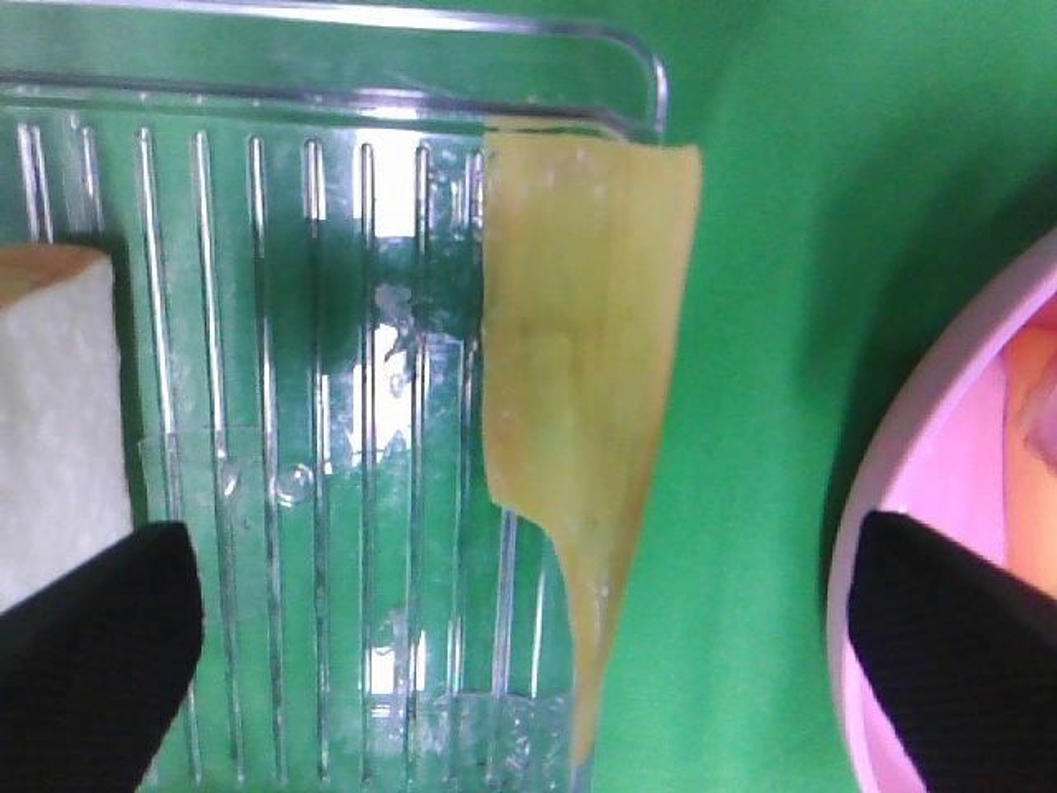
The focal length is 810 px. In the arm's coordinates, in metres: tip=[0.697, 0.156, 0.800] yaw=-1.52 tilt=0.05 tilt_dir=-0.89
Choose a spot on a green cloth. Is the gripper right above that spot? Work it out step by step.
Green cloth: pixel (760, 331)
Going straight down, the gripper lands at: (510, 413)
Gap right in the picture ≈ 0.055 m
Gap up in the picture ≈ 0.017 m
Picture right, in the arm's axes = (cos(yaw), sin(yaw)) = (cos(-1.52), sin(-1.52)) = (0.051, -0.999)
Picture up, in the arm's axes = (-sin(yaw), cos(yaw)) = (0.999, 0.051)
Move = gap right × picture right + gap up × picture up = 0.055 × (0.051, -0.999) + 0.017 × (0.999, 0.051) = (0.020, -0.054) m
New position = tip + move = (0.697, 0.156) + (0.020, -0.054) = (0.717, 0.102) m
Length of the move = √(0.020² + (-0.054)²) = 0.058 m
Lined up (within 0.02 m)? 0.058 ≥ 0.02, so no
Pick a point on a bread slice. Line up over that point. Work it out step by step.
Bread slice: pixel (58, 413)
Going straight down, the gripper lands at: (510, 413)
Gap right in the picture ≈ -0.086 m
Gap up in the picture ≈ 0.007 m
Picture right, in the arm's axes = (cos(yaw), sin(yaw)) = (cos(-1.52), sin(-1.52)) = (0.051, -0.999)
Picture up, in the arm's axes = (-sin(yaw), cos(yaw)) = (0.999, 0.051)
Move = gap right × picture right + gap up × picture up = -0.086 × (0.051, -0.999) + 0.007 × (0.999, 0.051) = (0.003, 0.086) m
New position = tip + move = (0.697, 0.156) + (0.003, 0.086) = (0.700, 0.242) m
Length of the move = √(0.003² + 0.086²) = 0.086 m
Lined up before moving (within 0.02 m)? 0.086 ≥ 0.02, so no
